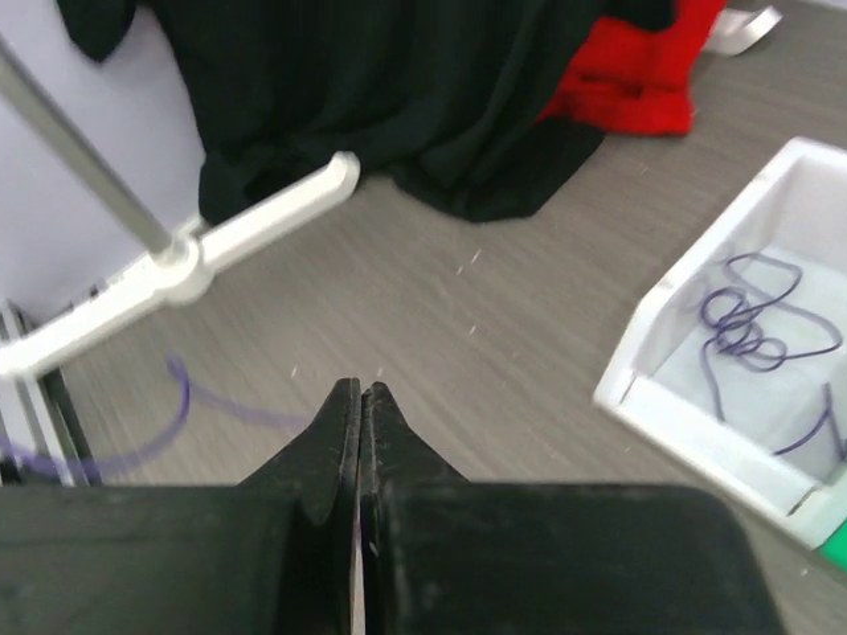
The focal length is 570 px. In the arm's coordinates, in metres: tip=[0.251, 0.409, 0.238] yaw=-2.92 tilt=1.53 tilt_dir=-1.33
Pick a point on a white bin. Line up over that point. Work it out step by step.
White bin: at (834, 212)
Spot straight below the gripper: (479, 584)
Gap right in the image ≈ 0.230 m
Gap up in the image ≈ 0.171 m
Image right, in the arm's axes = (cos(yaw), sin(yaw)) = (cos(-2.92), sin(-2.92)) = (-0.976, -0.220)
Image up, in the arm's axes = (-sin(yaw), cos(yaw)) = (0.220, -0.976)
Move = gap right × image right + gap up × image up = 0.230 × (-0.976, -0.220) + 0.171 × (0.220, -0.976) = (-0.187, -0.217) m
Goal = tip + move = (0.251, 0.409) + (-0.187, -0.217) = (0.064, 0.192) m
Length of the move = √((-0.187)² + (-0.217)²) = 0.286 m
Lined up before the move (within 0.02 m)? 0.286 ≥ 0.02, so no
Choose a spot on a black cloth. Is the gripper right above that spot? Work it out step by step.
Black cloth: at (410, 82)
Spot straight below the gripper: (479, 584)
Gap right in the image ≈ -0.001 m
Gap up in the image ≈ 0.367 m
Image right, in the arm's axes = (cos(yaw), sin(yaw)) = (cos(-2.92), sin(-2.92)) = (-0.976, -0.220)
Image up, in the arm's axes = (-sin(yaw), cos(yaw)) = (0.220, -0.976)
Move = gap right × image right + gap up × image up = -0.001 × (-0.976, -0.220) + 0.367 × (0.220, -0.976) = (0.082, -0.358) m
Goal = tip + move = (0.251, 0.409) + (0.082, -0.358) = (0.333, 0.051) m
Length of the move = √(0.082² + (-0.358)²) = 0.367 m
Lined up (within 0.02 m)? 0.367 ≥ 0.02, so no
